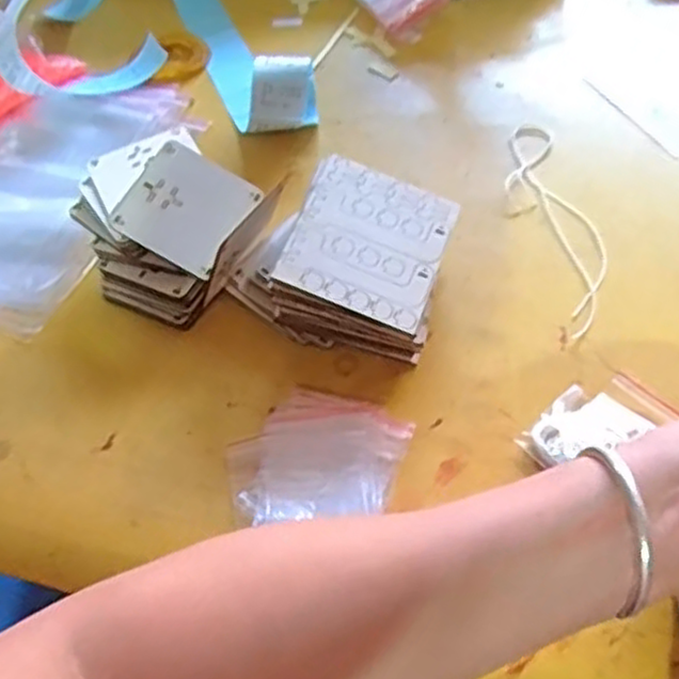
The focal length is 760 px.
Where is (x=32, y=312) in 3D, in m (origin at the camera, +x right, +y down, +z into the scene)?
(-0.215, -0.019, 0.545)

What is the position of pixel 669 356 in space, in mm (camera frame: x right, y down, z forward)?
(202, 10, 459)

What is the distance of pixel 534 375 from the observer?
0.47 meters

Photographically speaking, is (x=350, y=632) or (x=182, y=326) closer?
(x=350, y=632)

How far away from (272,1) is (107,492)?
0.50m

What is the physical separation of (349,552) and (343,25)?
1.798 ft

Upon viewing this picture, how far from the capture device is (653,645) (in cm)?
36.7

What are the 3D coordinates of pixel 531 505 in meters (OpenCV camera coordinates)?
(0.078, 0.068, 0.307)

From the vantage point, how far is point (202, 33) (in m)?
0.70

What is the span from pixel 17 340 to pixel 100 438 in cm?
11.1

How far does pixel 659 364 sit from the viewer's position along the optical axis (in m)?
0.46

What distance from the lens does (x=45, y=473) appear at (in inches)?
18.32

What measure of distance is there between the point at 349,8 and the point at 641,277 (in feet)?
1.29

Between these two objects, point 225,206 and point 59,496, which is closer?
point 59,496

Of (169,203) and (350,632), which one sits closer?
(350,632)

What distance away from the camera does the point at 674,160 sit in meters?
0.56

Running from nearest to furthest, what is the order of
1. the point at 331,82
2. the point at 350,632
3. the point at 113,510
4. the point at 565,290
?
the point at 350,632 < the point at 113,510 < the point at 565,290 < the point at 331,82

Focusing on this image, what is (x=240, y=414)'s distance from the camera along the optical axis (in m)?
0.47

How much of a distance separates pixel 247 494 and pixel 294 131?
1.012ft

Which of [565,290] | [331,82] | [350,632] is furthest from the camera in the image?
[331,82]

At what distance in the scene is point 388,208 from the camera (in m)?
0.47

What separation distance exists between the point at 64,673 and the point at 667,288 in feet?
1.35

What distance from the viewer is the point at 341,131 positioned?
61.8 cm
